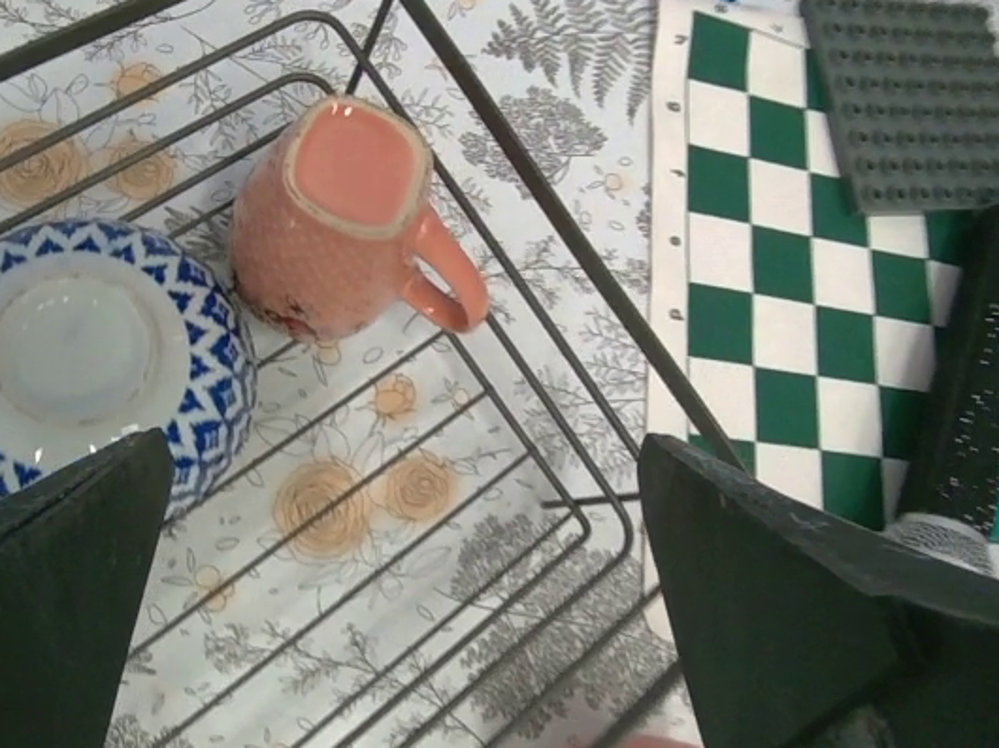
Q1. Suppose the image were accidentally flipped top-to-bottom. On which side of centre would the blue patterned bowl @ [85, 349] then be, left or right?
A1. Left

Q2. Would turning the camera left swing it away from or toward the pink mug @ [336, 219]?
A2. Toward

